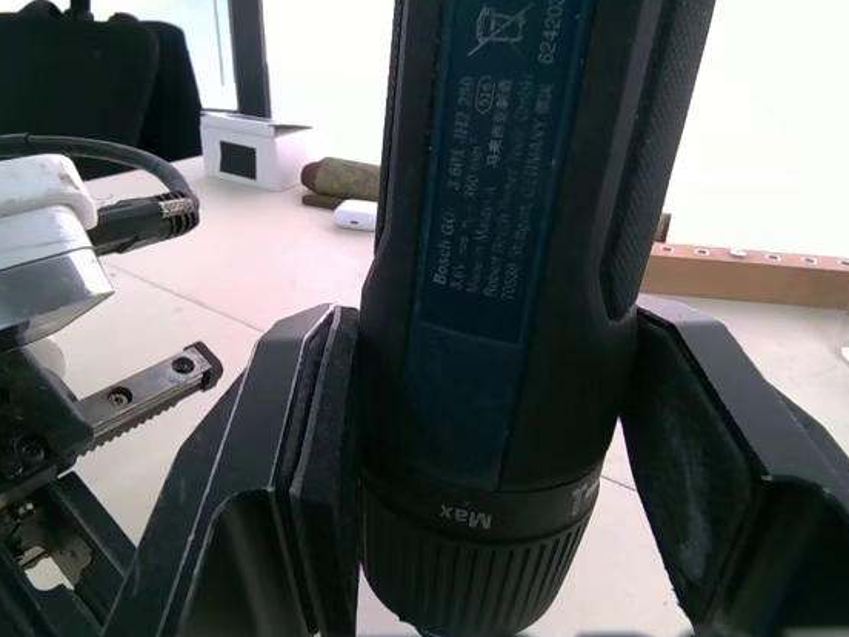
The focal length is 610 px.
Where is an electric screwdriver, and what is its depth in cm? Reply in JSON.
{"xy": [546, 51], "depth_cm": 6.1}
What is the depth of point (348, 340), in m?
0.082
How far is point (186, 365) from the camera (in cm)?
15.7
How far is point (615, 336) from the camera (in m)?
0.074
